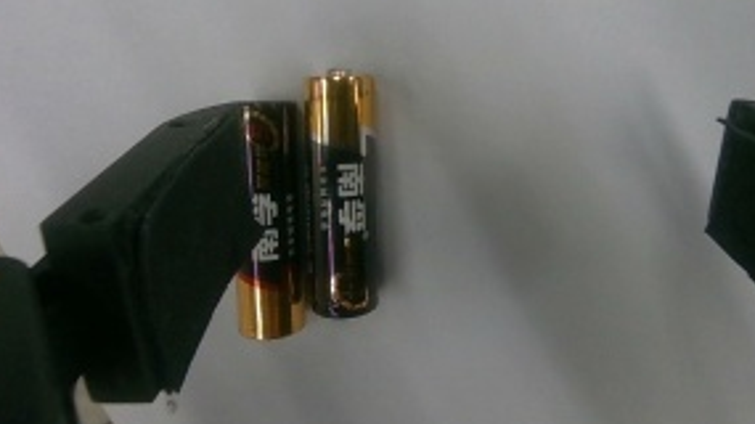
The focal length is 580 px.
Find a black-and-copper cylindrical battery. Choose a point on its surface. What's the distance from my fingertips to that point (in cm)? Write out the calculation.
Where the fingertips would meet: at (484, 179), depth ≈ 11.2 cm
Black-and-copper cylindrical battery: at (340, 91), depth ≈ 11.3 cm
Forward = object depth − fingertip depth = 11.3 − 11.2 = 0.1 cm
Right of the fingertips ≈ -2.8 cm
Down from the fingertips ≈ -1.7 cm
Straight-line distance = √(forward² + right² + down²) = √(0.1² + (-2.8)² + (-1.7)²) = 3.3 cm
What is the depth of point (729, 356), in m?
0.123
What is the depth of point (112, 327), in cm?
6.6
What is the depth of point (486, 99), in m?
0.122
